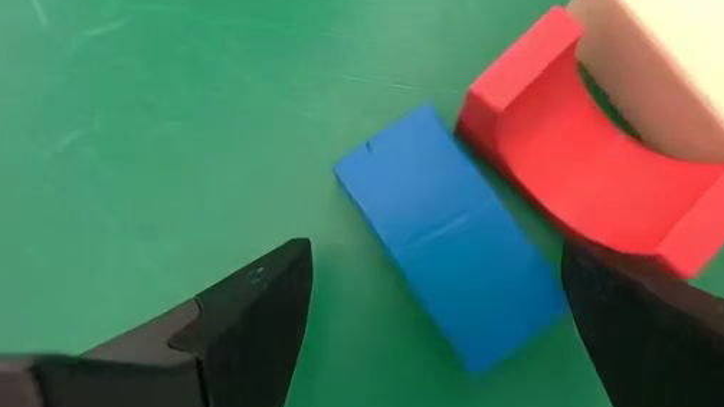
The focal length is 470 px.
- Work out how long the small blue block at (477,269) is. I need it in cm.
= 6
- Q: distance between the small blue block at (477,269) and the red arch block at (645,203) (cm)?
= 4
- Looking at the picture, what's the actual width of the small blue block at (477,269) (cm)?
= 3
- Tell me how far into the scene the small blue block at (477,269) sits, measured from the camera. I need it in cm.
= 11
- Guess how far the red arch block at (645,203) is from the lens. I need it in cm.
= 11
